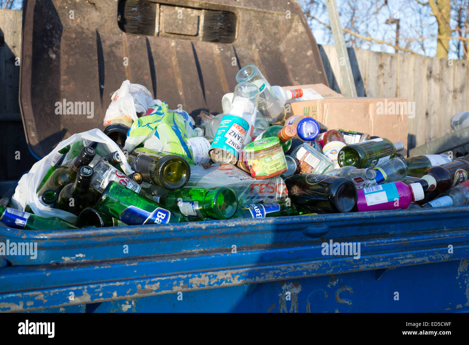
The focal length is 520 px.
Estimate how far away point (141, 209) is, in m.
0.889
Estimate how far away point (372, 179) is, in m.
1.065
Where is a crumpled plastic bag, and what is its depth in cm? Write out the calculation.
Location: (42, 167)
Edge pixels: (14, 208), (109, 137)
Apparent size = sqrt((109 - 14)**2 + (208 - 137)**2) = 119 px
True size ~ 22.0 cm
Depth = focal length * true size / apparent size = 520 * 22.0 / 119 = 96.1 cm
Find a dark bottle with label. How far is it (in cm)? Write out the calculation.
Location: (132, 207)
Edge pixels: (101, 197), (183, 221)
Apparent size = sqrt((183 - 101)**2 + (221 - 197)**2) = 85 px
True size ~ 15.1 cm
Depth = focal length * true size / apparent size = 520 * 15.1 / 85 = 92.4 cm
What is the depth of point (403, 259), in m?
0.883
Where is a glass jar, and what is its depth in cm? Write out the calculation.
Location: (265, 158)
Edge pixels: (257, 140), (274, 176)
Apparent size = sqrt((274 - 257)**2 + (176 - 140)**2) = 40 px
True size ~ 7.9 cm
Depth = focal length * true size / apparent size = 520 * 7.9 / 40 = 102.7 cm
